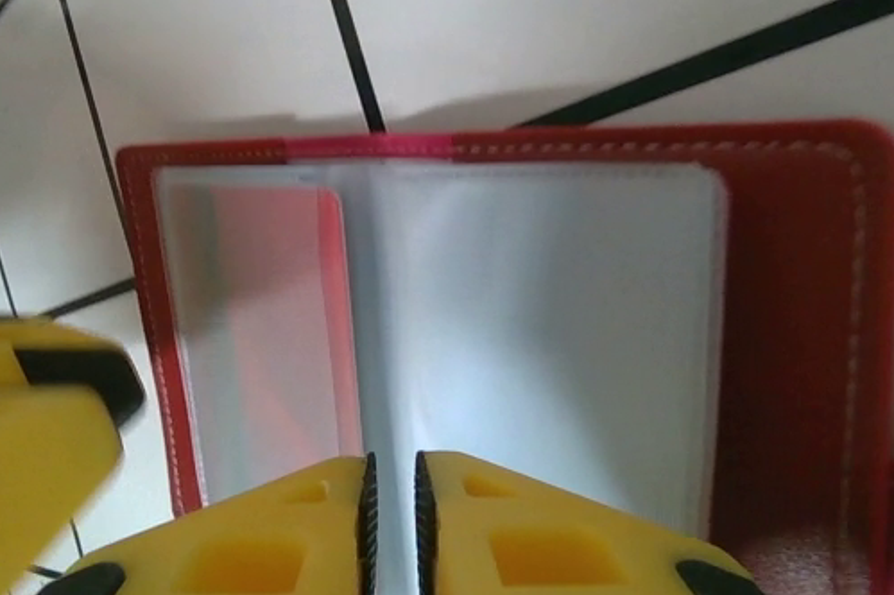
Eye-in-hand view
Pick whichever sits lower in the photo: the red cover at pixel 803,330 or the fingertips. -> The fingertips.
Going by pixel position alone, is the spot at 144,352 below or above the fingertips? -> Above.
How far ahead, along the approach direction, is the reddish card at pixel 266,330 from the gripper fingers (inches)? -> 2.4 in.
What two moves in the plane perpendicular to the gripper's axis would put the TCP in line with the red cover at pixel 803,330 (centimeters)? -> Right by 5.1 cm, then up by 2.2 cm.
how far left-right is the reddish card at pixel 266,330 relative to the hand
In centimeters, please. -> Left by 2.7 cm.
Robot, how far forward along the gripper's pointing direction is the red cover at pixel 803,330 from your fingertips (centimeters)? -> 0.5 cm.
